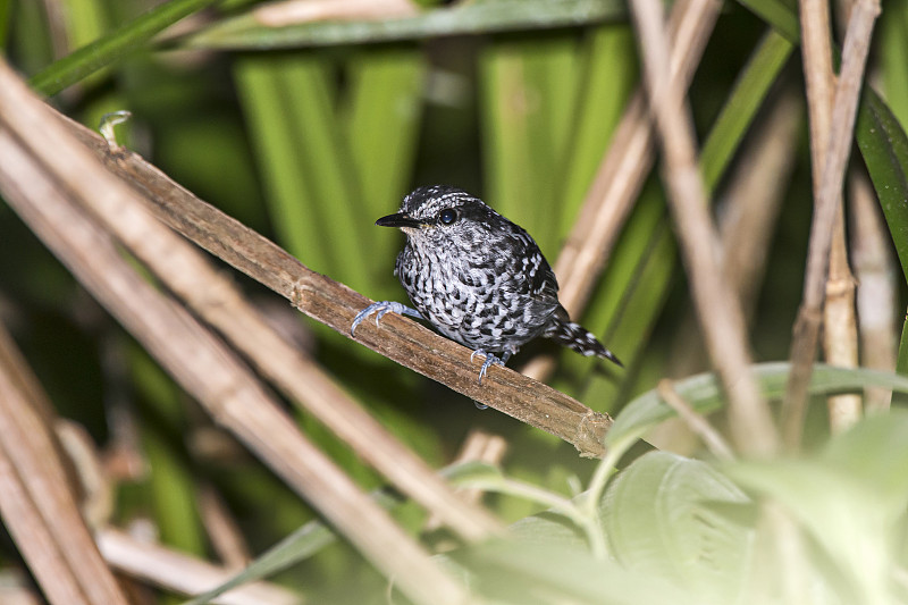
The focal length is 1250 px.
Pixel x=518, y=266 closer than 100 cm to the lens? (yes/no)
yes
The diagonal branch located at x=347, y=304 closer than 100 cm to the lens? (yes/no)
yes
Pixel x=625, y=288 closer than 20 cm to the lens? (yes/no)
no
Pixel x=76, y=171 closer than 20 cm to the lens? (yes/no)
no
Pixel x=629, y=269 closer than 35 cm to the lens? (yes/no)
no
